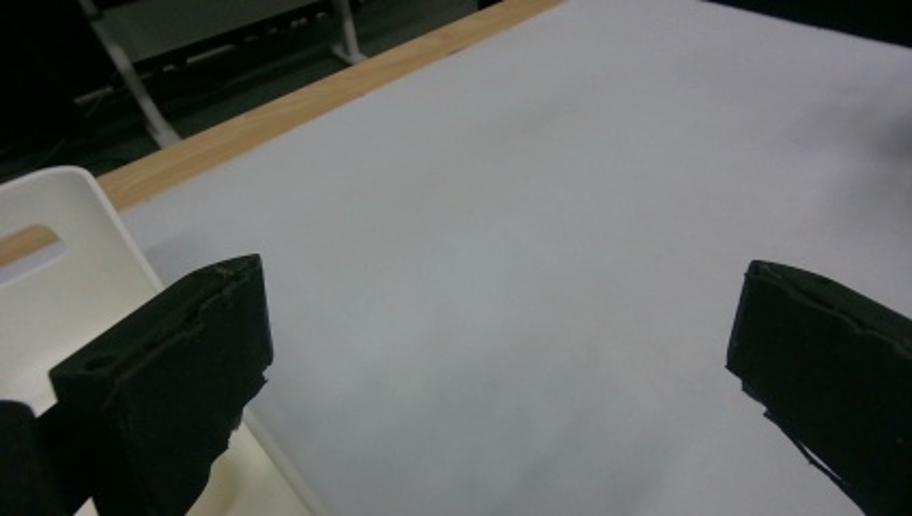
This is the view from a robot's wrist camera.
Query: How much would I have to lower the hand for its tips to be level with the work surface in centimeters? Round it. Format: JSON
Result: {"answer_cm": 13}
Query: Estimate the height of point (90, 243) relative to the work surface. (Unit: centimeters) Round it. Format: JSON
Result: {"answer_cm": 6}
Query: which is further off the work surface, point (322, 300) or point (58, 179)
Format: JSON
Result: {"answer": "point (58, 179)"}
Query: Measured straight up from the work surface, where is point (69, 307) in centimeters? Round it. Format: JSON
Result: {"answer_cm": 3}
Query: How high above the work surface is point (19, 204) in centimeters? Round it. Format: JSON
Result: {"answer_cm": 9}
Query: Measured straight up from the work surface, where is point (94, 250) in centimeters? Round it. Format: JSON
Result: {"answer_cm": 5}
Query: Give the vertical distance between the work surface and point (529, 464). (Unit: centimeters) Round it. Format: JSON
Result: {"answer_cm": 0}
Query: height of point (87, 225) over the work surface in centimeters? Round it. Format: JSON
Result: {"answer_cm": 7}
